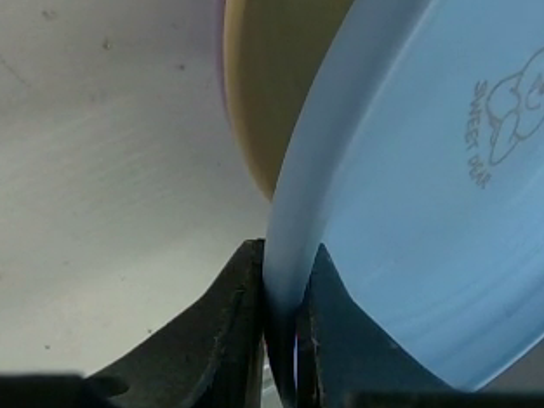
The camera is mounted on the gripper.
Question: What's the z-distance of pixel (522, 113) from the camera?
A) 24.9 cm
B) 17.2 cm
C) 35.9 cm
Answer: B

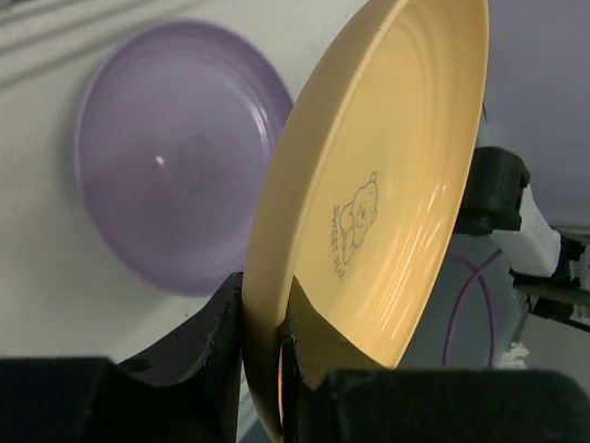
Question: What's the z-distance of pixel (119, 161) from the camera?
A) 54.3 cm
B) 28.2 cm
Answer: B

